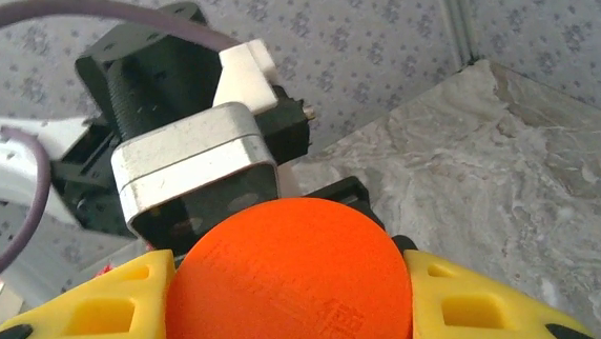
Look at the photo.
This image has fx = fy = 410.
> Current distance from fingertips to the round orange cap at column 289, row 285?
2.0 cm.
